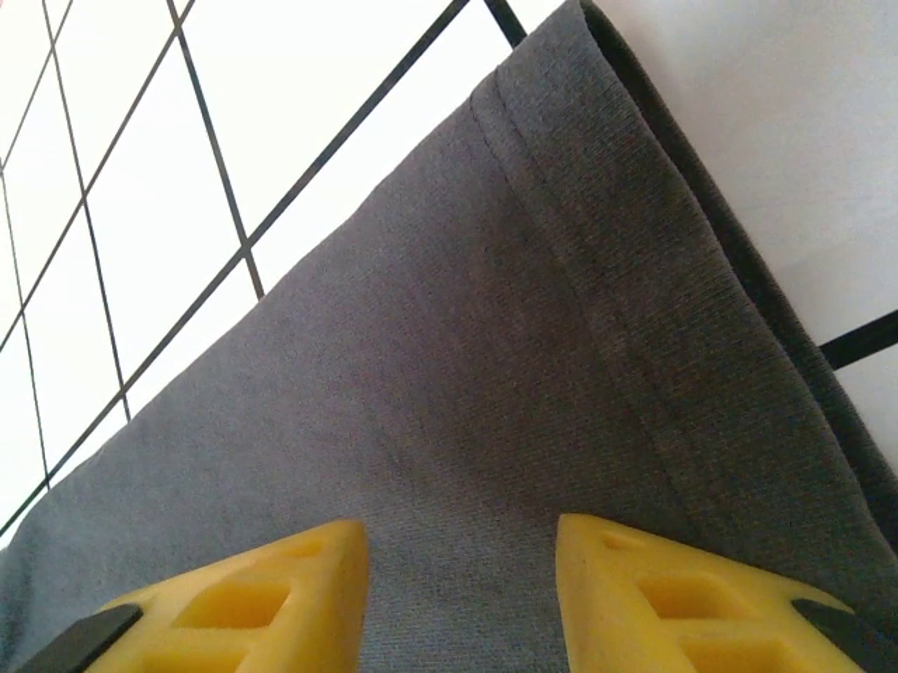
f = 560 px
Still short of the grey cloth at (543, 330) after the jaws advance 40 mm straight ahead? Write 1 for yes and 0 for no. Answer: 0
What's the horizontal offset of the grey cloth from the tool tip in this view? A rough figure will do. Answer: right by 15 mm
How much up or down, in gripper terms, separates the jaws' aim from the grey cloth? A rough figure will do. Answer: up by 30 mm
